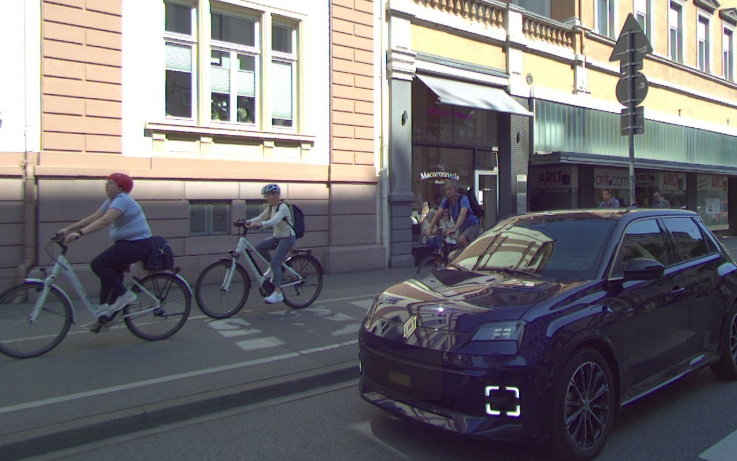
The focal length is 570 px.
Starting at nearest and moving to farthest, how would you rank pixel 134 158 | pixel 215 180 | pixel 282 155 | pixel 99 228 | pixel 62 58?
pixel 99 228, pixel 62 58, pixel 134 158, pixel 215 180, pixel 282 155

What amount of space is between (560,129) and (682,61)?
26.9 ft

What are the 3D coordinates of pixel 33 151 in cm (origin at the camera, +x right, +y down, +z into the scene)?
(-479, -109, 839)

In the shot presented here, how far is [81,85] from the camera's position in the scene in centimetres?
866

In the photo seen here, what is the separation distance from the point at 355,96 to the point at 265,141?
2.26 meters

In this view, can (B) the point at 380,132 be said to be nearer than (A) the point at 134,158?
No

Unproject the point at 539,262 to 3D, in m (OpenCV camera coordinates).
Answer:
(1.64, 0.30, 5.46)

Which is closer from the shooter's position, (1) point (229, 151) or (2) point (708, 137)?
(1) point (229, 151)

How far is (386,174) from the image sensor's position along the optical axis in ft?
40.5

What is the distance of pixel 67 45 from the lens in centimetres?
854

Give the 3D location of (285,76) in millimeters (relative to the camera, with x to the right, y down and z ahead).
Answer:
(-1619, -2896, 11129)

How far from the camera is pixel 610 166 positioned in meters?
17.6

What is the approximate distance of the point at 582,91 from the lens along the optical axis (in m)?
16.6

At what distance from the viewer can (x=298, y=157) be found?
1114cm

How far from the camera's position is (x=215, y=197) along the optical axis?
10.1 meters

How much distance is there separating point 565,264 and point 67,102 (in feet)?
24.1

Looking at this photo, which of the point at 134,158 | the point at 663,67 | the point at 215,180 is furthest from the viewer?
the point at 663,67

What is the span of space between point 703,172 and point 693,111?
2327 mm

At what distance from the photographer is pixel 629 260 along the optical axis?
15.3 ft

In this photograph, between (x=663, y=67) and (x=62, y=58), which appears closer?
(x=62, y=58)

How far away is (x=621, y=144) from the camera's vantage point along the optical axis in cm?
1793

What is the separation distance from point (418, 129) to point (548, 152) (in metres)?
4.75

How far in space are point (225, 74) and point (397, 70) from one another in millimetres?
3817
